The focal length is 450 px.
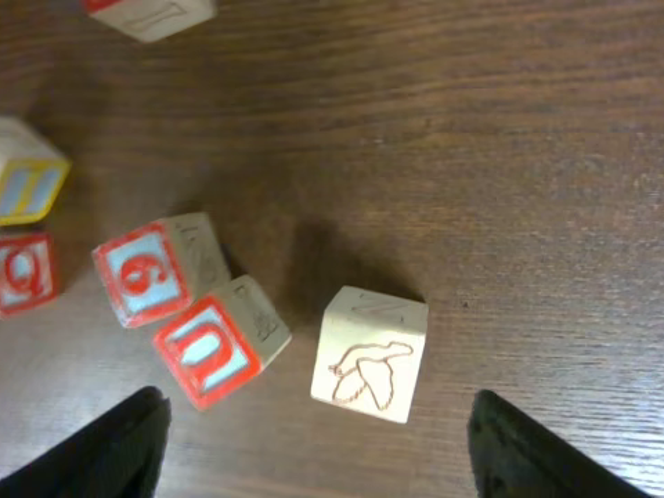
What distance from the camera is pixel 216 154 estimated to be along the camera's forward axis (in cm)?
16.8

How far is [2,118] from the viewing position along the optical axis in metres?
0.17

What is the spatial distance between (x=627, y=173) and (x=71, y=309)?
8.60 inches

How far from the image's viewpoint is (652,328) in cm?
14.5

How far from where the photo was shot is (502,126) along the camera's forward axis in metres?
0.15

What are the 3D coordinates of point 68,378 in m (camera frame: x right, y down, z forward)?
(-0.120, 0.059, 0.198)

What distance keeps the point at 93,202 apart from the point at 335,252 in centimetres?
10.5

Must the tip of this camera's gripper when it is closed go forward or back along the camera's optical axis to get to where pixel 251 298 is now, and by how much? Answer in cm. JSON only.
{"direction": "forward", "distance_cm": 6.3}

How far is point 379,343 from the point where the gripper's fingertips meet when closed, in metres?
0.04

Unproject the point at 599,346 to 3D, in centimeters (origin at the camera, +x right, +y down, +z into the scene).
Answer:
(8.8, 3.2, 14.9)

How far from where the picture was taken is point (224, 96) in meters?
0.17

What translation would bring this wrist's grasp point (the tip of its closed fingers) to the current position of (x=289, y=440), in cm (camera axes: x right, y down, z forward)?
(-1.3, 4.2, 8.3)

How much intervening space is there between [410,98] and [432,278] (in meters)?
0.06

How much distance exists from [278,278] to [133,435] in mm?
96

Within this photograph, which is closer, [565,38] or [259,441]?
[565,38]

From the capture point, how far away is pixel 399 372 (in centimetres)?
13.2

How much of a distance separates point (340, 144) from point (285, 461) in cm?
12.6

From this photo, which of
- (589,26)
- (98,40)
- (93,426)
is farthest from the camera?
(98,40)

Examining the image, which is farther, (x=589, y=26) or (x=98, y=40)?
(x=98, y=40)

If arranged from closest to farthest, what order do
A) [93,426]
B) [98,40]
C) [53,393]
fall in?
[93,426], [98,40], [53,393]

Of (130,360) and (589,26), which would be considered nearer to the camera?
(589,26)

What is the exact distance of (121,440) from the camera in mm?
73

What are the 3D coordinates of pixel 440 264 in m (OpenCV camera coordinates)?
(0.037, 0.005, 0.157)

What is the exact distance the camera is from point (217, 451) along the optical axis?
186 mm

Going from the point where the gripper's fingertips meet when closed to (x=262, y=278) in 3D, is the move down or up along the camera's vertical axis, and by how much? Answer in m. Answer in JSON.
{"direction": "up", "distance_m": 0.023}

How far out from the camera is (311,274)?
0.17m

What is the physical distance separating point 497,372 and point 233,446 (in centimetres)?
10.9
